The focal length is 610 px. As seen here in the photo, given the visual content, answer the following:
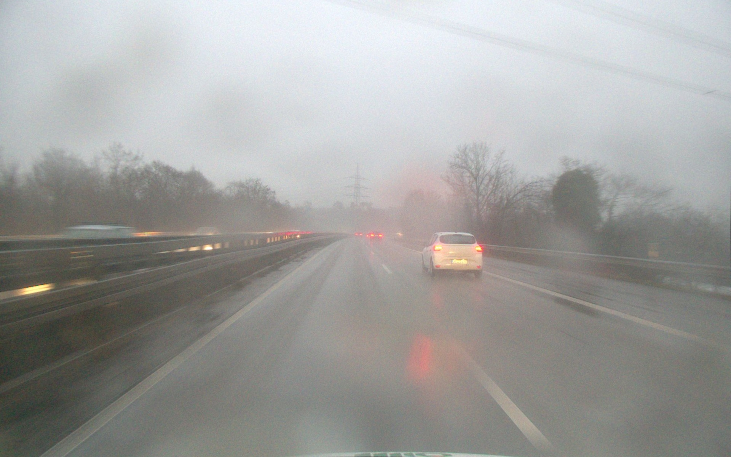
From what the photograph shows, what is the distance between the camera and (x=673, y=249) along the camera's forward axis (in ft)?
65.1

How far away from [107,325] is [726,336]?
8.78 meters

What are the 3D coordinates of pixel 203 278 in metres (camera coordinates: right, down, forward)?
(-4.13, 1.25, 15.08)

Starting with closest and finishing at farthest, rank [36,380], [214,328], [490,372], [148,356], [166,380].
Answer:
[36,380] → [166,380] → [490,372] → [148,356] → [214,328]

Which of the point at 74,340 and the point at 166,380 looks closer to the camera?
the point at 166,380

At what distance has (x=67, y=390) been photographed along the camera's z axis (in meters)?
5.77

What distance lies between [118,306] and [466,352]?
17.7 ft

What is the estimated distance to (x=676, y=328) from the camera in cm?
985

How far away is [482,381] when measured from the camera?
20.9 feet

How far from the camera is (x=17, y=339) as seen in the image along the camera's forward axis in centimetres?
679

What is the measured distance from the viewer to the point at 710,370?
6.87m

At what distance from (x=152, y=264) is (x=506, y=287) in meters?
10.7

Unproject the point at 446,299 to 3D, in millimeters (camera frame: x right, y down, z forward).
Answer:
(2345, 2243, 19291)

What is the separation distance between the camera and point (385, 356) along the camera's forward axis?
7347mm

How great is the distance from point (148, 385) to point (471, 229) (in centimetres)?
1457

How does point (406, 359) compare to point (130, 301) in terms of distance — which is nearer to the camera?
point (406, 359)

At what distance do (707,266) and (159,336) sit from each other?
48.7 feet

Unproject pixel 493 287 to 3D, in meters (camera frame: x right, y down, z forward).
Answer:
(3.84, 1.88, 19.28)

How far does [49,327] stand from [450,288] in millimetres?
13690

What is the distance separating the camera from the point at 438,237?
19.6 meters

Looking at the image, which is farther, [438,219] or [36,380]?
[438,219]

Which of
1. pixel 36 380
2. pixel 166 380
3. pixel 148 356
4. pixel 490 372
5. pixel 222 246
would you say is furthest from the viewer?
pixel 222 246

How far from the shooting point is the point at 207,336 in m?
8.77
